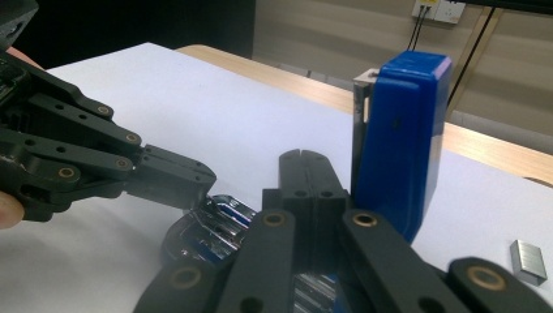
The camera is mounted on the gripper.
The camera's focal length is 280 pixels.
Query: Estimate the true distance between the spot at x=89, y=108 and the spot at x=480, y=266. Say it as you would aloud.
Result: One hundred sixty-six millimetres.
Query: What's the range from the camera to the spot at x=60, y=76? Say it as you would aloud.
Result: Three hundred fifty-six millimetres.
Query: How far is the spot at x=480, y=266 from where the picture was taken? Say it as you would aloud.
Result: Fifty-four millimetres.
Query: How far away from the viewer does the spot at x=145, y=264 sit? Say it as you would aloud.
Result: One hundred sixty-four millimetres.
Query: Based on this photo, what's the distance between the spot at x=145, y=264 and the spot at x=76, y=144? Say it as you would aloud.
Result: Seventy-seven millimetres.
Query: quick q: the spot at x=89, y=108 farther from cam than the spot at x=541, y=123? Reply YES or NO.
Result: NO.
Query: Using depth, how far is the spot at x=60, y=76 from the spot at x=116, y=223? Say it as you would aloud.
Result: Two hundred eighty-one millimetres.
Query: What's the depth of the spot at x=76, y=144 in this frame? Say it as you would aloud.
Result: One hundred thirty-seven millimetres.
